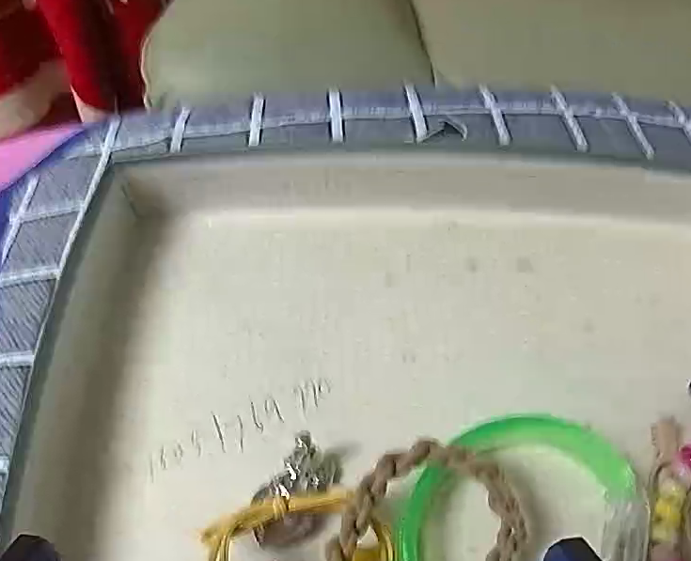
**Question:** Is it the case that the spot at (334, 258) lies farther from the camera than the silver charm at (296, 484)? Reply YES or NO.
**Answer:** YES

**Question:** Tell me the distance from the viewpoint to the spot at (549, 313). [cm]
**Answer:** 20.2

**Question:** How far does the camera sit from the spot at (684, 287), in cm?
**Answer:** 21.0

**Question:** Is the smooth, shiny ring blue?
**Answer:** No, it's green.

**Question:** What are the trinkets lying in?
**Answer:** A shallow, cream-lined tray or box.

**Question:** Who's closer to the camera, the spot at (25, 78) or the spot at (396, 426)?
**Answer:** spot at (396, 426)

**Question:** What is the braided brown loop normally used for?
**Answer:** It looks like a bracelet or hair tie, worn on the wrist or used to hold hair.

